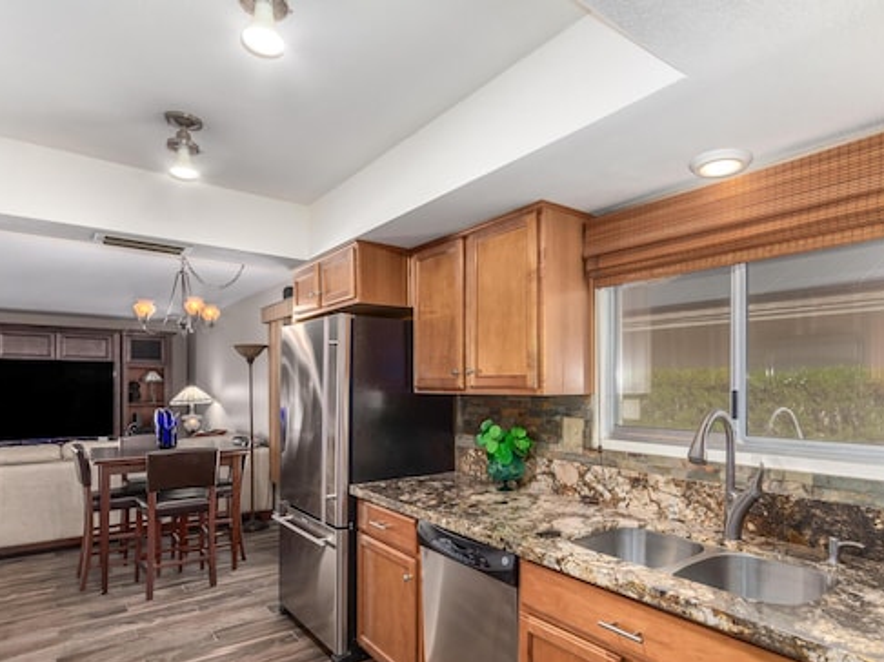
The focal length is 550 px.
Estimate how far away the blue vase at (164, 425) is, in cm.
432.4
